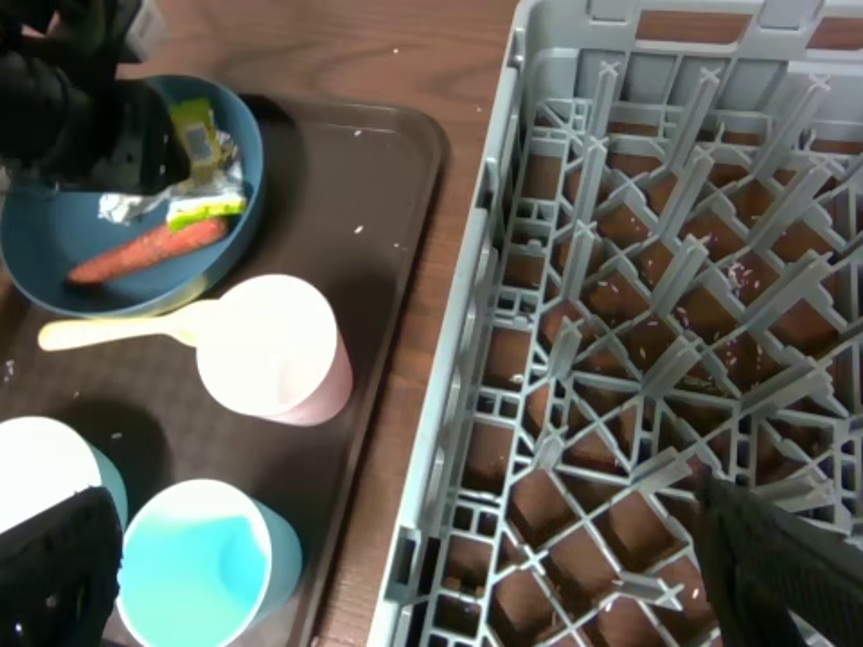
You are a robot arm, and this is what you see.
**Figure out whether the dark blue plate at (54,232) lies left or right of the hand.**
Pretty sure it's left.

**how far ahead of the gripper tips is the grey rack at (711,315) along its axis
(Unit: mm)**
It's 250 mm.

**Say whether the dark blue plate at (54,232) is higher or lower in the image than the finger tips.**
The dark blue plate at (54,232) is higher in the image.

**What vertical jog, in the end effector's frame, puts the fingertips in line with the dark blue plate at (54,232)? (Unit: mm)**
The up/down move of the end effector in its own frame that lines it up with the dark blue plate at (54,232) is 51 mm down.

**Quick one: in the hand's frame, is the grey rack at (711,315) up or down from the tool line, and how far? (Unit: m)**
The TCP, moving up or down in the gripper's frame to center on the grey rack at (711,315), needs to go 0.07 m down.

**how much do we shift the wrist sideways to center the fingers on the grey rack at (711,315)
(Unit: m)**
Something like 0.19 m right.

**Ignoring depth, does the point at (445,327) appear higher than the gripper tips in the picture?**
Yes.

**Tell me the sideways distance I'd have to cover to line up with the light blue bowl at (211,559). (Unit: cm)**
For the light blue bowl at (211,559): 11 cm left.

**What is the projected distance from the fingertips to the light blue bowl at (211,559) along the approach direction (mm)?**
176 mm along the approach axis.

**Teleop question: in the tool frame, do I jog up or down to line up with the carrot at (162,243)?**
For pointing at the carrot at (162,243), the required vertical shift in gripper coordinates is down.

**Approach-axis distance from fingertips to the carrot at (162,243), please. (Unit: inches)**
Around 13 in forward.

